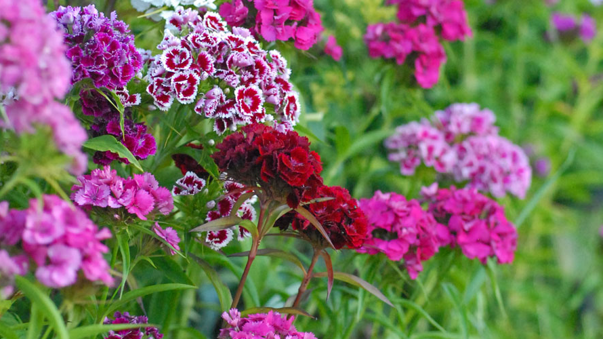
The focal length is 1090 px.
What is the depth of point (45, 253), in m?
0.54
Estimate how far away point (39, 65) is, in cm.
53.2
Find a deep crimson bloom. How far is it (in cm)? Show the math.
Pixel: (270, 161)
Edges: (217, 145), (319, 176)
Size in pixels = √((319 − 217)² + (176 − 145)²) = 107 px
Real size ≈ 6.2 cm
Distance from the camera = focal length × real size ÷ size in pixels = 1090 × 6.2 ÷ 107 = 63.2 cm
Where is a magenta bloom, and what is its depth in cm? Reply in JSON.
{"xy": [274, 11], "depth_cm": 74.8}
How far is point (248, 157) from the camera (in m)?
0.64
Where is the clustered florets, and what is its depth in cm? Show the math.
Pixel: (219, 74)
Edges: (157, 47), (298, 108)
Size in pixels = √((298 − 157)² + (108 − 47)²) = 154 px
Real size ≈ 9.6 cm
Distance from the camera = focal length × real size ÷ size in pixels = 1090 × 9.6 ÷ 154 = 67.9 cm
